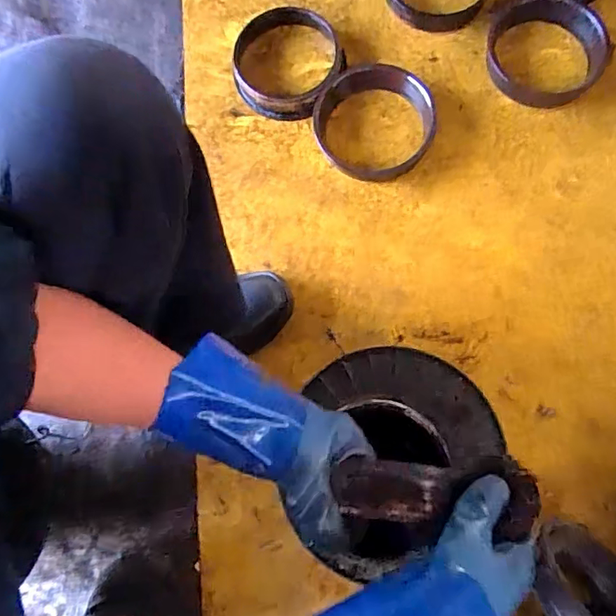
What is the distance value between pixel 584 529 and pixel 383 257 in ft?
1.391

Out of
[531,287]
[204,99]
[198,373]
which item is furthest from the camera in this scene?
[204,99]

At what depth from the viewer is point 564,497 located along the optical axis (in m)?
0.614

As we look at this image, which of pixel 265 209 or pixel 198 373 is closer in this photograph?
pixel 198 373

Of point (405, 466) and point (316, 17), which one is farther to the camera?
point (316, 17)

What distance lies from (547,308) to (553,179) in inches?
7.26

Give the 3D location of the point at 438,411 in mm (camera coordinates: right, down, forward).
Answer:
(148, 116, 556)

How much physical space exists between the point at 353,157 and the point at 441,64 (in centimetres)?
20.0

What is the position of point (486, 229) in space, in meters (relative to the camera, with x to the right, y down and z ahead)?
(0.250, -0.110, 0.673)

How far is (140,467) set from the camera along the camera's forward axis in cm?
68.2

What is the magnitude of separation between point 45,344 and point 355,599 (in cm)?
26.5

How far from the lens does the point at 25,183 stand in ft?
0.983

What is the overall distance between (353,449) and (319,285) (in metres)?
0.322

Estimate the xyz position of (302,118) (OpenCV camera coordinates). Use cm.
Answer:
(-0.7, -27.5, 70.9)

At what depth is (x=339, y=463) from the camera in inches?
15.73

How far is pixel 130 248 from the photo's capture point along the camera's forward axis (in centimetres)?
34.1

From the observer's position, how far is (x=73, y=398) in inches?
13.17

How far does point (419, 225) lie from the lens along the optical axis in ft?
2.227

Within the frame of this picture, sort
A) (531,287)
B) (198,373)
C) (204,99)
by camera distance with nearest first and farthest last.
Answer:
(198,373) < (531,287) < (204,99)

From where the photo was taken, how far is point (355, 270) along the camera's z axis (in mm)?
684

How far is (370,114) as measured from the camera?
0.709 m

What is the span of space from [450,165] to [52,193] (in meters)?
0.538
